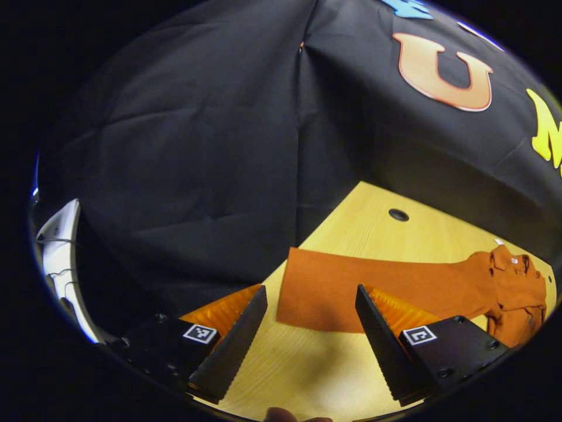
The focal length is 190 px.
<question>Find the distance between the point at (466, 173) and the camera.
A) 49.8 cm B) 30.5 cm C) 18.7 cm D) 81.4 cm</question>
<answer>B)</answer>
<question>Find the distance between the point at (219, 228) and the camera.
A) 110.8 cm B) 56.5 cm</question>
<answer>B)</answer>
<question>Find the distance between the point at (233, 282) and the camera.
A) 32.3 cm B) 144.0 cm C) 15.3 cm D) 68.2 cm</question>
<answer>D)</answer>
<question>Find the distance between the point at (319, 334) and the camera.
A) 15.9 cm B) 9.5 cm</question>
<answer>A)</answer>
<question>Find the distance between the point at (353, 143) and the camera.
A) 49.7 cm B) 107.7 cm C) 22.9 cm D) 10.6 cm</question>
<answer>A)</answer>
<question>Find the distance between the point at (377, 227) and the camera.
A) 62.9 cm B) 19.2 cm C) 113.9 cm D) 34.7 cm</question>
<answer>D)</answer>
